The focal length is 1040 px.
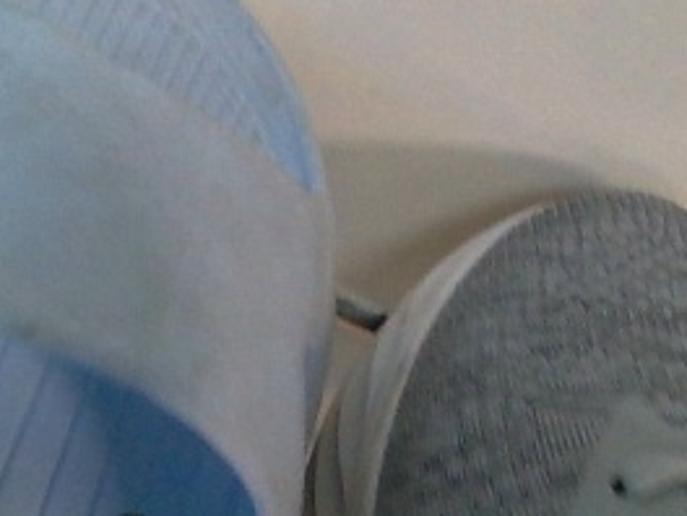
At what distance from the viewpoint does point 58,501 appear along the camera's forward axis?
0.505 feet

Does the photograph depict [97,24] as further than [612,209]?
No

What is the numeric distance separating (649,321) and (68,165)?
4.33 inches

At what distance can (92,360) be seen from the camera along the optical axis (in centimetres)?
13.0

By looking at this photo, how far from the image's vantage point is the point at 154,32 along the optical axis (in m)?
0.178

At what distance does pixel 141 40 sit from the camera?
0.574 feet

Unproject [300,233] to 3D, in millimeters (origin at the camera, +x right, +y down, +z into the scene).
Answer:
(-7, -4, 181)

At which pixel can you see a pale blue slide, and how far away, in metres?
(27,465), 0.154 metres

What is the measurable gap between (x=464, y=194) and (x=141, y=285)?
0.388 ft

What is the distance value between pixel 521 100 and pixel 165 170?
9.0 centimetres

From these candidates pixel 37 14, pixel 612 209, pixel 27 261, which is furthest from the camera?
pixel 612 209

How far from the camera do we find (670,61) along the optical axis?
0.202 meters

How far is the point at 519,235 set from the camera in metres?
0.212

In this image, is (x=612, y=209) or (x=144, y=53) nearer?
(x=144, y=53)

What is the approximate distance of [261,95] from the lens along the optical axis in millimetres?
192

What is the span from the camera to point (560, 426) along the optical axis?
171 mm

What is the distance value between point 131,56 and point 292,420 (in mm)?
64

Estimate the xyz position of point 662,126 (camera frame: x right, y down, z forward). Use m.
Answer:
(0.067, -0.028, 0.217)
